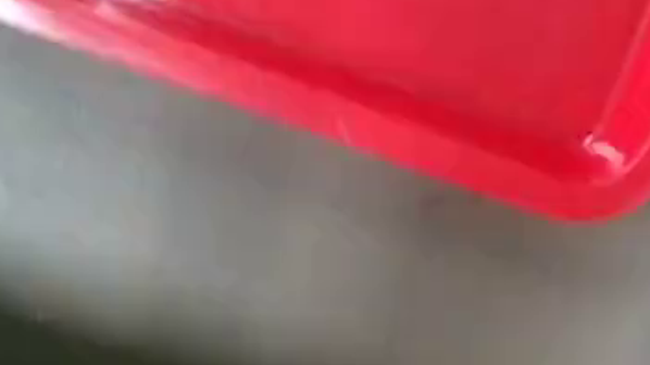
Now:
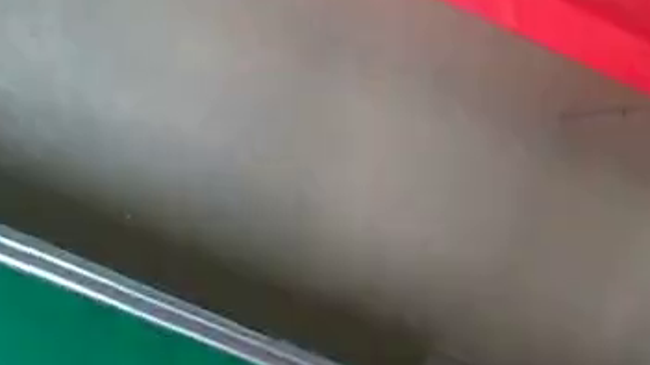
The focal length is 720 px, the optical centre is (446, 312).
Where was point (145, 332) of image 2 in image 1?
out of view
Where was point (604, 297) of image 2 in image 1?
[477, 362]
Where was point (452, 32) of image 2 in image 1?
[316, 135]
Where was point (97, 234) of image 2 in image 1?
[11, 333]
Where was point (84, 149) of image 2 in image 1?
out of view
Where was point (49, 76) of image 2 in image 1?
out of view
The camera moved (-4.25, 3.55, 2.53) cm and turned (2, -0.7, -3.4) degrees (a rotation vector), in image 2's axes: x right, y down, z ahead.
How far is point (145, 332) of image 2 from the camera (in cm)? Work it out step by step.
Same point in image 1: out of view, so can't triangulate
Depth by eye ~ 18.9 cm
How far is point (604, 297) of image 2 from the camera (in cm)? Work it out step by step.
Same point in image 1: (477, 362)
Lens distortion: small
Without the rotation = (477, 362) rotated by (-2, 0.7, 3.4) degrees = (482, 389)
Disparity in x = 482 - 604 = -122 px
Pixels from centre = 482 - 446 = 36 px
Depth = (focal length * move right - pixels from centre * move ahead) / disparity = (720 * (-4.25) - 36 * 2.53) / (-122) = (-3060 - 91.08) / (-122) = -3151.08 / (-122) = 25.8 cm
